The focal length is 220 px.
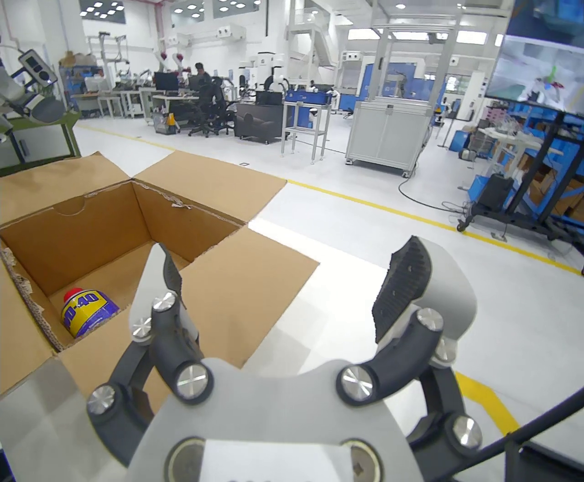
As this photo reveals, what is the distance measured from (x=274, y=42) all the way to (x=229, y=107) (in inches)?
93.15

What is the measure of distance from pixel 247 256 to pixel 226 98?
15.720ft

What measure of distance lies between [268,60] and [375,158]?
281.3 centimetres

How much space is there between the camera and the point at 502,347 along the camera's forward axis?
0.934m

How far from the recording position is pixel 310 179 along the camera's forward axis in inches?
98.93

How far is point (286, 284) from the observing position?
23.1 cm

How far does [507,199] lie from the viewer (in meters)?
1.830

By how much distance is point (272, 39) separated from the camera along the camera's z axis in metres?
4.868

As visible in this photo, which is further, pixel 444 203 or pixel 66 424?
pixel 444 203

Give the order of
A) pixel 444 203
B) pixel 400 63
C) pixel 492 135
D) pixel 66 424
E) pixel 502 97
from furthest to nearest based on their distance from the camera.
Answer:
pixel 400 63 > pixel 444 203 > pixel 492 135 > pixel 502 97 > pixel 66 424

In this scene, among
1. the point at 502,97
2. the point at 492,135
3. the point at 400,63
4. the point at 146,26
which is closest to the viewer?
the point at 502,97

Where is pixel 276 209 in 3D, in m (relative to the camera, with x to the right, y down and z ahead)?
(-0.071, -0.208, 1.888)

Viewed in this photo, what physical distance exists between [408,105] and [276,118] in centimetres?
201.3

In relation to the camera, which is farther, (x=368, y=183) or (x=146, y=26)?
(x=146, y=26)

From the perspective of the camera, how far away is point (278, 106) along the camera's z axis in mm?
3522

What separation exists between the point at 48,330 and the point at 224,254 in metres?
0.169

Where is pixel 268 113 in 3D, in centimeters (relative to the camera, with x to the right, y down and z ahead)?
(-25.3, -200.6, 358.7)

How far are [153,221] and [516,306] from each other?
1.819m

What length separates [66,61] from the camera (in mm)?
3820

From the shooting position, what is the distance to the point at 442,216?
1965 mm

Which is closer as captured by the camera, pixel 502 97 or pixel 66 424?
pixel 66 424

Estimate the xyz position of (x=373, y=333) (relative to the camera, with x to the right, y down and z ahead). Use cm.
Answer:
(14.8, 16.5, 35.5)

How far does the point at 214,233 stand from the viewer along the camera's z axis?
367 mm
